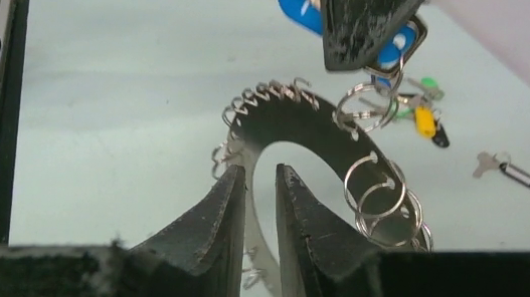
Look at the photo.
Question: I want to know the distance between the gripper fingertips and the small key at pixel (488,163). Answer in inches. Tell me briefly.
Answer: It's 17 inches.

